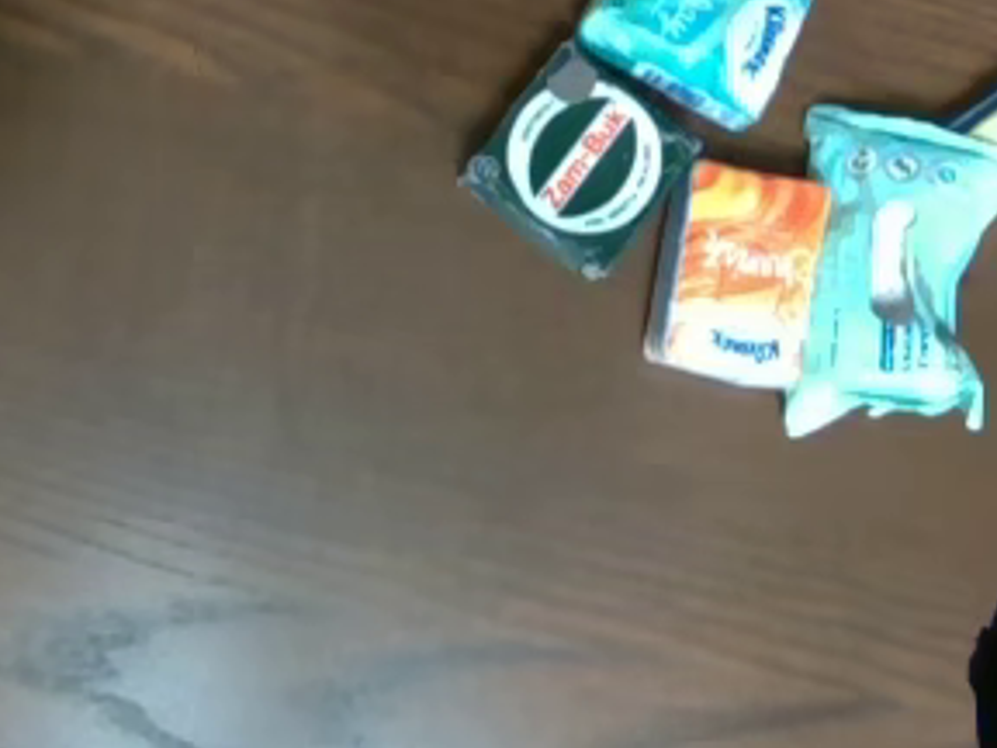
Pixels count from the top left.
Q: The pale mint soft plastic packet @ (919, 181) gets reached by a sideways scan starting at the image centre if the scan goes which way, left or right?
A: right
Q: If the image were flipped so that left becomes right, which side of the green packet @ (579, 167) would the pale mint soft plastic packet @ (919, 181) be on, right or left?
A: left
